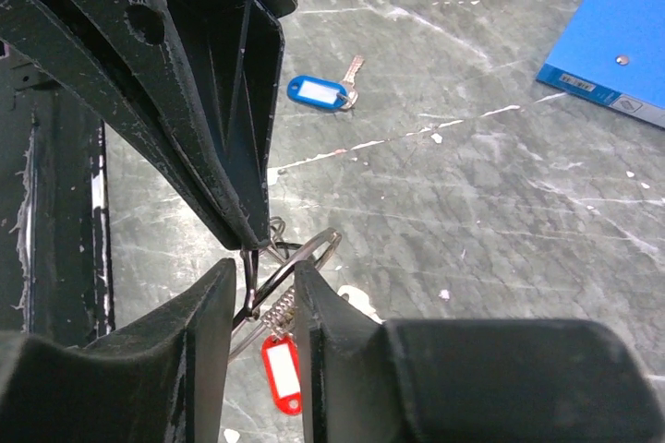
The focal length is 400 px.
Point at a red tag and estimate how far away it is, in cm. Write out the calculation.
Pixel: (280, 351)
Opposite edges: (278, 339), (284, 412)
Size in pixels = √((284 − 278)² + (412 − 339)²) = 73 px
Real size ≈ 4.4 cm
Depth = focal length × real size ÷ size in pixels = 400 × 4.4 ÷ 73 = 24.1 cm
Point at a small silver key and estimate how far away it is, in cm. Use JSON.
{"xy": [347, 82], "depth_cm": 31.2}
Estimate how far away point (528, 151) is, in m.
0.27
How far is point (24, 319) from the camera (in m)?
0.29
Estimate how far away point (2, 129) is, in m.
0.35
